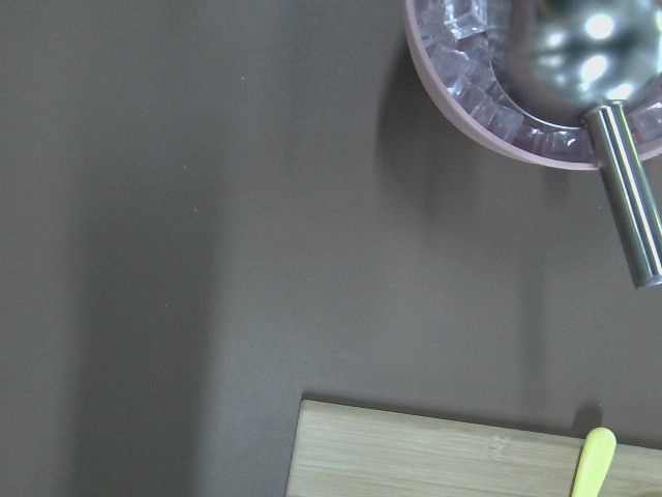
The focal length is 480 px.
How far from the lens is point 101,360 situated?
13.40 inches

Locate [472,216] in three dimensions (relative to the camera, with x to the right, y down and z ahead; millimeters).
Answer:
(102, -22, 350)

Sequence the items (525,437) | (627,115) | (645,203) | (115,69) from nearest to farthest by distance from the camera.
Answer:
(645,203)
(627,115)
(115,69)
(525,437)

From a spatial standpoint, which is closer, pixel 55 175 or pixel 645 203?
pixel 645 203

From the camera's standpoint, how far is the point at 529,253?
35.4 cm

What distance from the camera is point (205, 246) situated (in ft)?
1.119

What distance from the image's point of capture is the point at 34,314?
0.336m

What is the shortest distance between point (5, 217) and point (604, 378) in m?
0.451

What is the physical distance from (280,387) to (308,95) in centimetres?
21.1

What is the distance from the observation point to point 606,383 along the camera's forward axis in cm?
36.1

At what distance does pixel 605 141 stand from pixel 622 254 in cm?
14.5

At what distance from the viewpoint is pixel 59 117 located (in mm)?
331

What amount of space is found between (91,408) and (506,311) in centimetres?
30.9

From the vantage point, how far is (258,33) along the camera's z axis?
33.6 centimetres

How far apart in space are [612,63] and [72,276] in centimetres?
36.0

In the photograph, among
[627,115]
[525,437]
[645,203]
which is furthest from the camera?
[525,437]

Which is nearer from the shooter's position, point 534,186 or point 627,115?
point 627,115

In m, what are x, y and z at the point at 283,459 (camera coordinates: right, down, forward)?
(-0.035, 0.155, 0.350)

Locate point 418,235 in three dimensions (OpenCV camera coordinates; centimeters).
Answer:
(6.3, -0.8, 34.9)

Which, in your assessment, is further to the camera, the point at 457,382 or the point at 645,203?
the point at 457,382

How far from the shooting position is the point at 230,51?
1.102ft

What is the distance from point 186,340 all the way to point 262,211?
0.107 metres

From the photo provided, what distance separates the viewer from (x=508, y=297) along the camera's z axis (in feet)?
1.163
